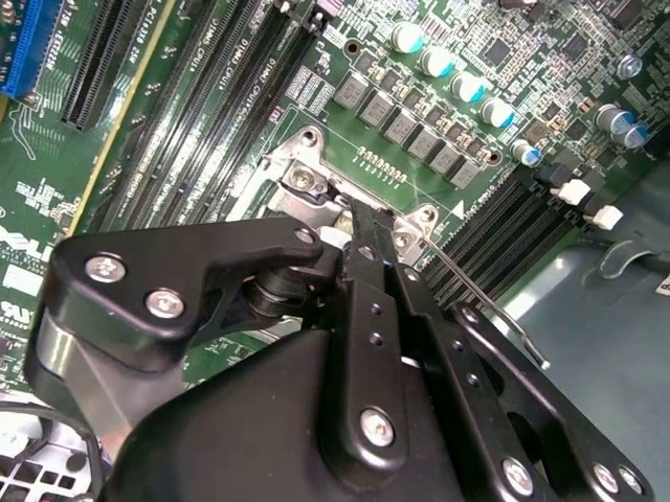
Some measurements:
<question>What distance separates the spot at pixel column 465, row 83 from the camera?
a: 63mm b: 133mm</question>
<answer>b</answer>
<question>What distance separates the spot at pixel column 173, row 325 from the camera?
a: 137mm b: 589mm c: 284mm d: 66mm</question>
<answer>d</answer>
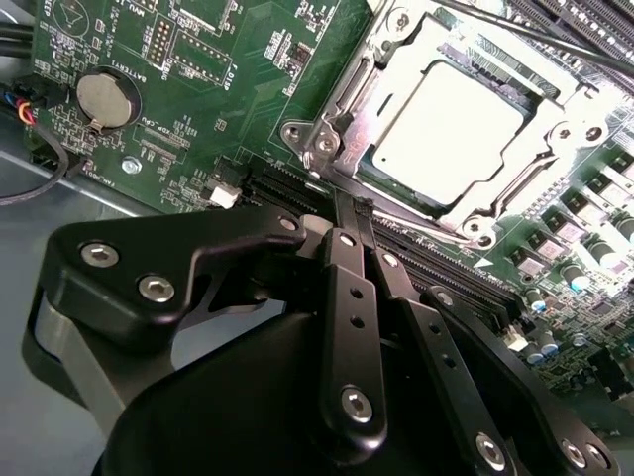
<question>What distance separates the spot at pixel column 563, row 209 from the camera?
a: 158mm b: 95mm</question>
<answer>a</answer>
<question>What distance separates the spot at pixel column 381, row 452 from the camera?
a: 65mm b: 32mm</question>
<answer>a</answer>
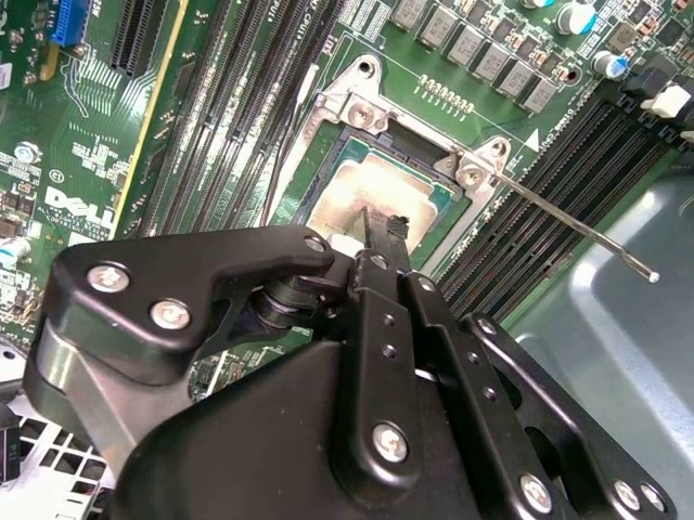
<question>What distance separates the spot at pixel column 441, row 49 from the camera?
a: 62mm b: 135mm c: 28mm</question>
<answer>b</answer>
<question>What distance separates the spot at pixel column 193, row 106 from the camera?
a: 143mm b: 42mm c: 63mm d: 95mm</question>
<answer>a</answer>
